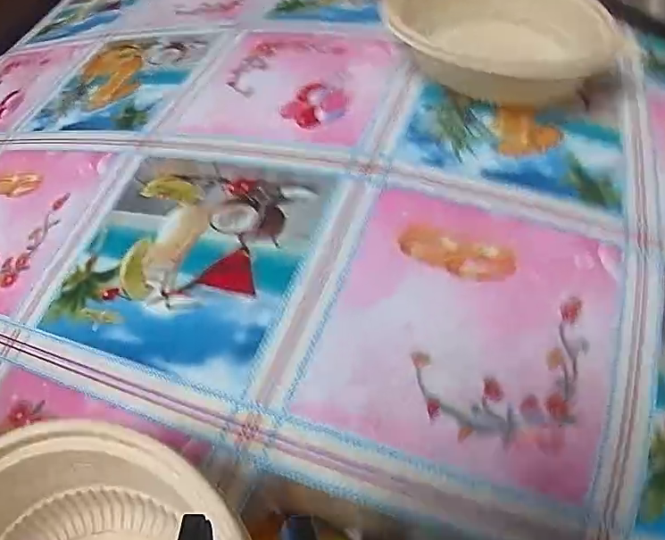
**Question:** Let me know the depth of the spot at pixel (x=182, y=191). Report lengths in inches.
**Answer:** Approximately 11.8 in.

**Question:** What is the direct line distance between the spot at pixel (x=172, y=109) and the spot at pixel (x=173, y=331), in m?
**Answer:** Approximately 0.181 m.

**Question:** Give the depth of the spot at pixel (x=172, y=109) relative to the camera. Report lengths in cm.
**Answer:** Approximately 35.3 cm.

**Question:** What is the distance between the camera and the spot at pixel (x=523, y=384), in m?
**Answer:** Approximately 0.209 m.

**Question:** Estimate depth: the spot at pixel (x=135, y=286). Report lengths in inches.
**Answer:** Approximately 10.4 in.

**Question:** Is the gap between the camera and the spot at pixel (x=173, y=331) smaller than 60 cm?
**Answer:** Yes.

